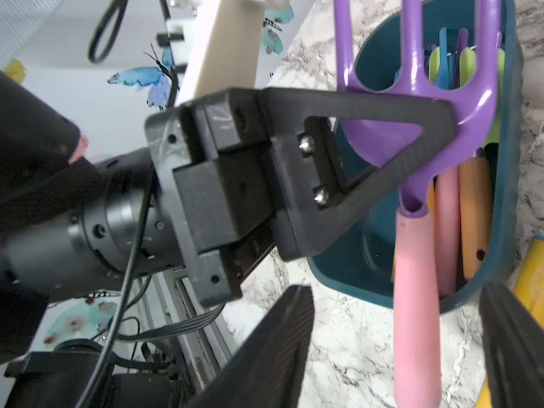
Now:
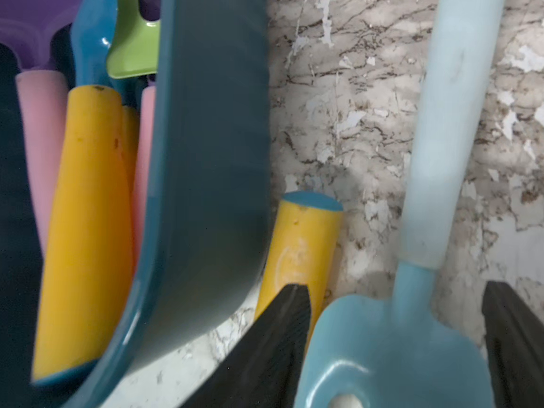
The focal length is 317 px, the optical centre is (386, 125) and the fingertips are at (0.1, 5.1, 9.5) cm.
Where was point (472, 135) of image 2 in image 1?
out of view
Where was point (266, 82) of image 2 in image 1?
[518, 160]
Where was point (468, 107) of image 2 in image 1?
out of view
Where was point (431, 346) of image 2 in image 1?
out of view
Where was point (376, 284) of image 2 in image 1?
out of view
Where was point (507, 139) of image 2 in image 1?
out of view
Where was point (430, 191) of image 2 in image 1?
out of view
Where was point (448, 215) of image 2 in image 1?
out of view
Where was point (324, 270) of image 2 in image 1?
out of view
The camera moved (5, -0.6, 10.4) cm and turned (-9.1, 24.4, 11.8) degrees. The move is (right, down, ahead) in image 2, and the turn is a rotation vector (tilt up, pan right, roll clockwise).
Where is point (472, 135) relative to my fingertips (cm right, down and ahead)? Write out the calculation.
In image 1: out of view, so can't triangulate
Depth ~ 11.1 cm
Right of the camera = (x - centre x) * depth / focal length = (472 - 386) * 11.1 / 317 = 3.0 cm
Down from the camera = (y - centre y) * depth / focal length = (135 - 125) * 11.1 / 317 = 0.4 cm
Offset = (right, down, depth) - fingertips = (3.0, 0.4, 11.1) - (0.1, 5.1, 9.5) = (2.9, -4.7, 1.6) cm
Between the fingers? no
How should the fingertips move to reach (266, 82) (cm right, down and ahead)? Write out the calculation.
In image 1: (518, 160)
Lens distortion: small
With the camera's turn undone = (518, 160) rotated by (9.1, -24.4, -11.8) degrees = (376, 96)
Disparity in x = 376 - 266 = 110 px
Pixels from centre = 376 - 386 = -10 px
Depth = (focal length * move right - pixels from centre * move ahead) / disparity = (317 * 5 - (-10) * 10.4) / 110 = (1585 - (-104)) / 110 = 1689 / 110 = 15.4 cm
Right of the camera ~ -5.8 cm
Down from the camera ~ -1.9 cm
Offset = (right, down, depth) - fingertips = (-5.8, -1.9, 15.4) - (0.1, 5.1, 9.5) = (-5.9, -7.0, 5.9) cm
Between the fingers? no
